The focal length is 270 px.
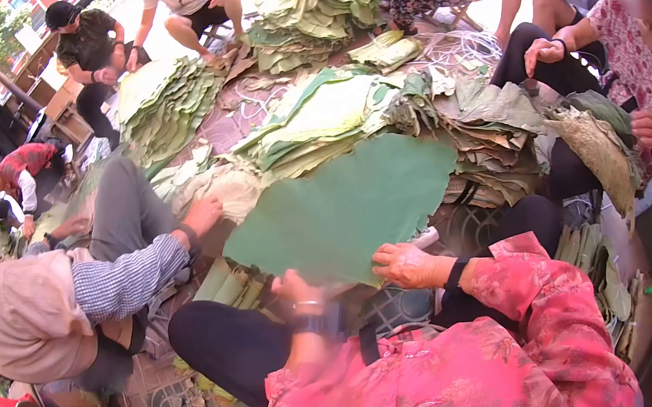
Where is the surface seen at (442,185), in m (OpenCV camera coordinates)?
(0.261, -0.040, 0.555)

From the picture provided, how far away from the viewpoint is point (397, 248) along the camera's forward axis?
0.477 m

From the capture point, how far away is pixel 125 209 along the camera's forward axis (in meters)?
0.532

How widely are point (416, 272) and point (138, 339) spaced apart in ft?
2.082

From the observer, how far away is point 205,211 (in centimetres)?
59.3

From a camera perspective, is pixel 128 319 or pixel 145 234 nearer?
pixel 128 319

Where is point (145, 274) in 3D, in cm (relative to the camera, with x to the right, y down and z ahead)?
(-32.4, 13.0, 39.0)

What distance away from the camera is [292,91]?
41.69 inches

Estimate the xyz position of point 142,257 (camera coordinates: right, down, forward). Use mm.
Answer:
(-338, 102, 402)

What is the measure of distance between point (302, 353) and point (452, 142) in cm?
54.3

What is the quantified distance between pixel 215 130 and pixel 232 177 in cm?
35.6

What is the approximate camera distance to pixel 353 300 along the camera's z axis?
707 mm

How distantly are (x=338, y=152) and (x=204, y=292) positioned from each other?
0.551 m

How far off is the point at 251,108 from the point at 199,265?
0.689m

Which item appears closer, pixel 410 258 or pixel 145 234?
pixel 410 258

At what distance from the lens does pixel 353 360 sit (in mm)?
368

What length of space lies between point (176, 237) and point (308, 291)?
298 millimetres

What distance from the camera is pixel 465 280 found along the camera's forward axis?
1.198 feet

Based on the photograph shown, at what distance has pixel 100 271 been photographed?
0.318 meters

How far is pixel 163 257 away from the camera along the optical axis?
1.435 ft
